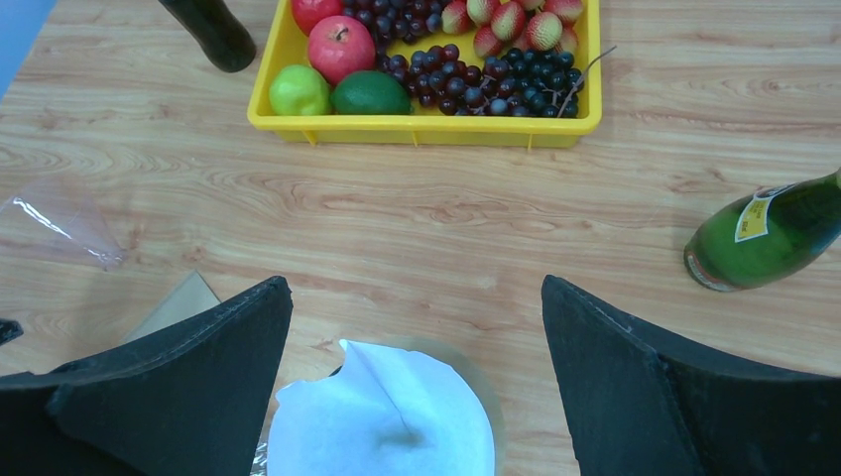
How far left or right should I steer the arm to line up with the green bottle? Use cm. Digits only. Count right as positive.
25.0
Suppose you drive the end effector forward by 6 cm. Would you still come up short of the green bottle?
yes
